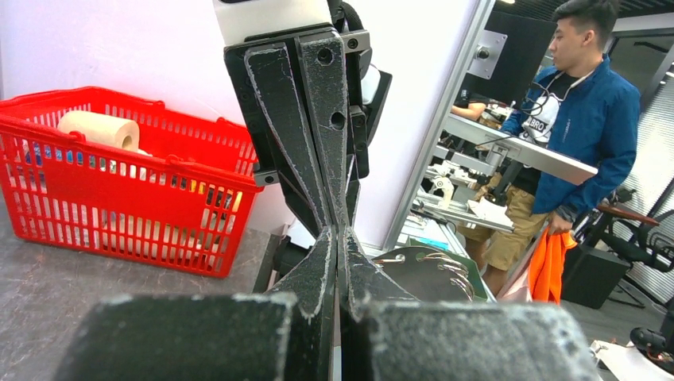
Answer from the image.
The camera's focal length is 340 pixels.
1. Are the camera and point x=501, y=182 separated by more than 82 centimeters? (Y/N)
Y
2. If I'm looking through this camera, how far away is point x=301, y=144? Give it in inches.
Approximately 7.0 inches.
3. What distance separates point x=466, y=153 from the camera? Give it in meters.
1.006 meters.
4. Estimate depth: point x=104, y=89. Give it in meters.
Maybe 0.772 meters.
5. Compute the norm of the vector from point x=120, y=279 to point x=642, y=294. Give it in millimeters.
roughly 4390 millimeters
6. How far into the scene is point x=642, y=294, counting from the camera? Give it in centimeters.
Somewhere near 333.0 centimeters.
